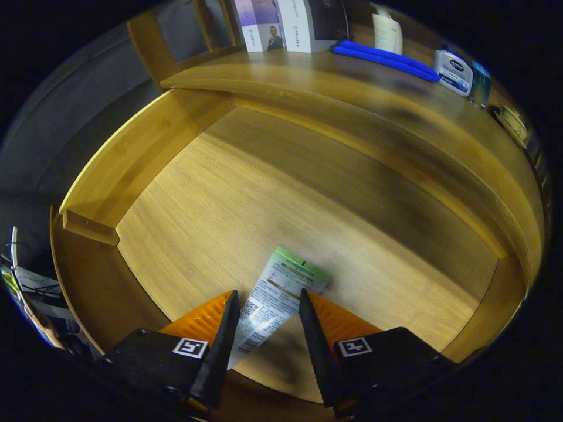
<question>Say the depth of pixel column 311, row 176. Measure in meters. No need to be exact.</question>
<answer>0.18 m</answer>
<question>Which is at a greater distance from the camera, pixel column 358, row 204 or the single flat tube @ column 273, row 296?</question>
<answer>Pixel column 358, row 204</answer>
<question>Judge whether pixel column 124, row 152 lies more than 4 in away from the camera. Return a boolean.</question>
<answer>True</answer>
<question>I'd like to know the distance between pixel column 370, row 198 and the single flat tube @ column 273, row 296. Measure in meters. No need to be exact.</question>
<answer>0.13 m</answer>
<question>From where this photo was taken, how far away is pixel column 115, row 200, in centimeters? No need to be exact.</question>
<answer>18 cm</answer>
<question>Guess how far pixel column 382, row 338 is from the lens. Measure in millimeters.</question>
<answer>61 mm</answer>
